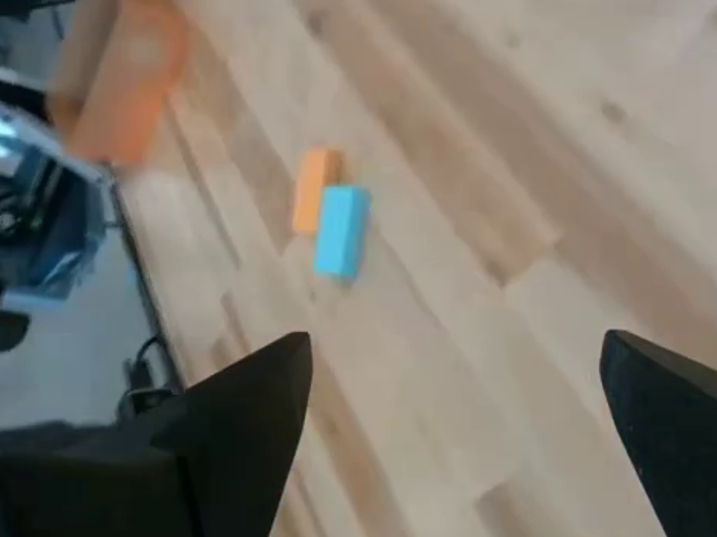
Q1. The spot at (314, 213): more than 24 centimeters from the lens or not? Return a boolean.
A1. true

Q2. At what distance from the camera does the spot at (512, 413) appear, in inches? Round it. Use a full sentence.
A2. The depth of the spot at (512, 413) is 10 inches.

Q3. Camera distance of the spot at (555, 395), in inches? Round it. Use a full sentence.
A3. The depth of the spot at (555, 395) is 9 inches.

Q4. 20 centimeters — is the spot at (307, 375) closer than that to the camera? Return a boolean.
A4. true

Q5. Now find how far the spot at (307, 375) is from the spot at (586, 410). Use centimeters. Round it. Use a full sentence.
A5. The 3D distance between the spot at (586, 410) and the spot at (307, 375) comes to 18 centimeters.

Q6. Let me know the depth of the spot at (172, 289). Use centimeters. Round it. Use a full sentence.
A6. In camera coordinates, the spot at (172, 289) has a depth of 52 centimeters.

